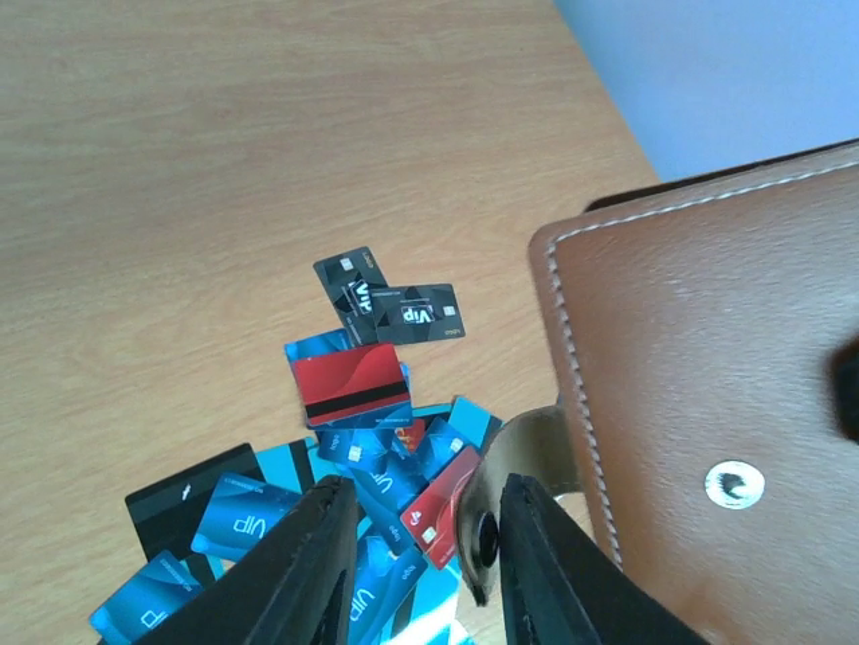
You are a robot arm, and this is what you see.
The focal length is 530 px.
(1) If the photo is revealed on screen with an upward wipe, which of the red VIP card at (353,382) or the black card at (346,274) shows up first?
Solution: The red VIP card
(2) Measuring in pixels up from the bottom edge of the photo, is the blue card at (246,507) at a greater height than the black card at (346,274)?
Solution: No
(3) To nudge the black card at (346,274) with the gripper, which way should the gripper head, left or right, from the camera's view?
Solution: Left
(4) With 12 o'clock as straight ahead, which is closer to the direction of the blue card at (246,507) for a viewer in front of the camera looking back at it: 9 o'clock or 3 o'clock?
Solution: 3 o'clock
